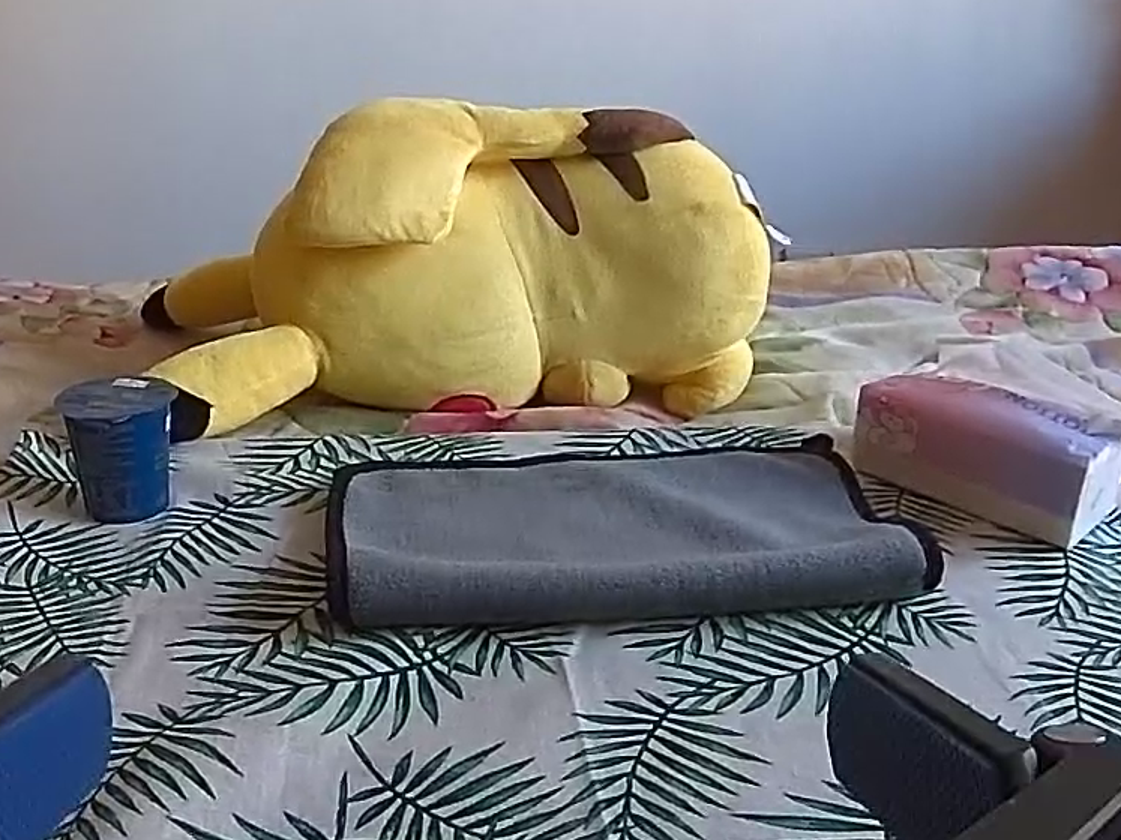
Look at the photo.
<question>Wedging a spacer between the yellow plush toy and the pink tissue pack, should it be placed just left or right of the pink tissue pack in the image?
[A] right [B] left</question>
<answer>[B] left</answer>
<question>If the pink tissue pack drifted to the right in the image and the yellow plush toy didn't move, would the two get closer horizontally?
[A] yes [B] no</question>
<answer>[B] no</answer>
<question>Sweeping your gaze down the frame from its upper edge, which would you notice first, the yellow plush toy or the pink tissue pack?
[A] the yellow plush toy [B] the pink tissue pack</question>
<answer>[A] the yellow plush toy</answer>
